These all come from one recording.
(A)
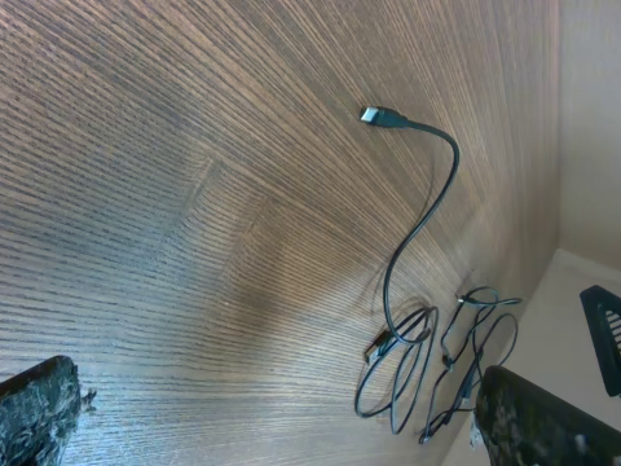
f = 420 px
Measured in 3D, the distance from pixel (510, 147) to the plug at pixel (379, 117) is 0.247 metres.
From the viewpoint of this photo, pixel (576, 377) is 0.854 metres away.
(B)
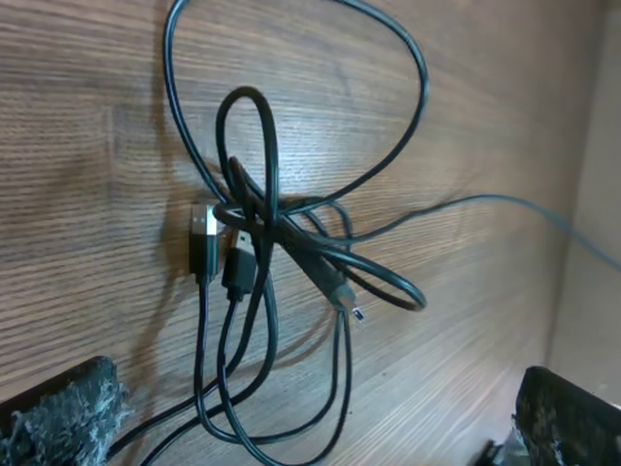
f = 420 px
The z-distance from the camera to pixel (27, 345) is 0.138 metres.
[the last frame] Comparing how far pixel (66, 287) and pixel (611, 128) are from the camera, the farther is pixel (611, 128).
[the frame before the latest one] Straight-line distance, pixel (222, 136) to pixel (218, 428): 0.158 metres.
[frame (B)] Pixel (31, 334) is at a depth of 0.139 metres.
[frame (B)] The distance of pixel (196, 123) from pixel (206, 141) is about 0.009 metres.
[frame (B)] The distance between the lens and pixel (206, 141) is 0.176 metres.
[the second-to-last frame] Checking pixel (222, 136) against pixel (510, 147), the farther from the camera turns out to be pixel (510, 147).
